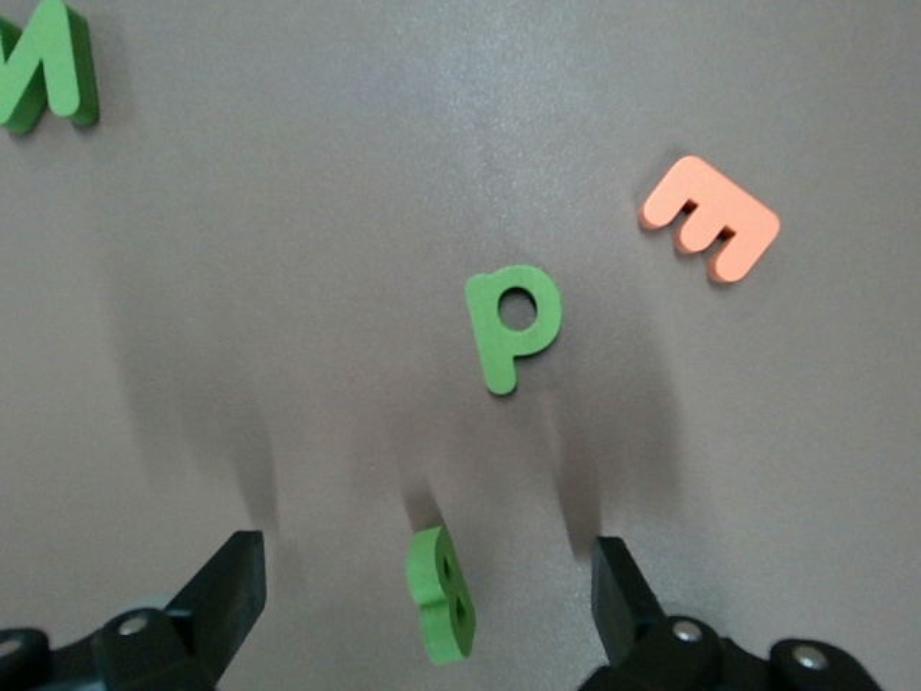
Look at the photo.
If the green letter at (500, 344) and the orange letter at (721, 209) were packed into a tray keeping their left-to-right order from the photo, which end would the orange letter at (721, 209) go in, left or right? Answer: right
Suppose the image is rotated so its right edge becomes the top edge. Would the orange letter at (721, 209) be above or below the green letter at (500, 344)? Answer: above
